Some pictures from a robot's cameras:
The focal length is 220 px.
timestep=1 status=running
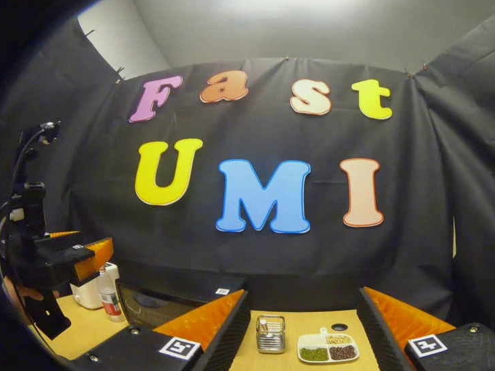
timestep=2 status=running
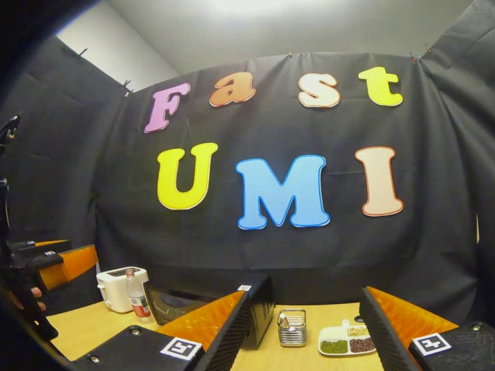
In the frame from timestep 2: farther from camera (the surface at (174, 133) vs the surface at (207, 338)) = The surface at (174, 133).
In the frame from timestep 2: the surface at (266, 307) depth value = 0.53 m.
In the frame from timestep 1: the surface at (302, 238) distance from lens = 0.71 m.
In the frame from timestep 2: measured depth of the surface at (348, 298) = 0.61 m.
